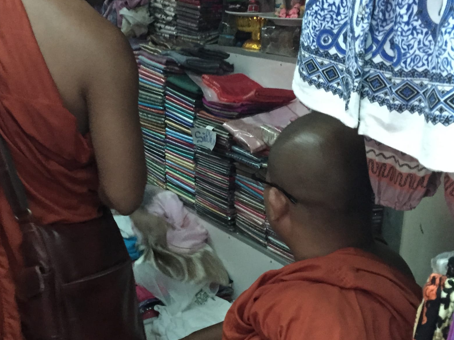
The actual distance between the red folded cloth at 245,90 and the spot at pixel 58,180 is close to 0.82 m.
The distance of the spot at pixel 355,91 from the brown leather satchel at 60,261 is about 0.81 m.
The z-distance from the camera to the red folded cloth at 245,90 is 2.20 m.
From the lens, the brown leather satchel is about 1.60 m away.
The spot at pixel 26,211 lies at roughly 1.58 m from the camera.
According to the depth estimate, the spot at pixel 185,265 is 2.38 m from the camera.
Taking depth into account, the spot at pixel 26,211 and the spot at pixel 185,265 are 0.89 m apart.
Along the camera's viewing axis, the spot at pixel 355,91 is 1.01 m out.
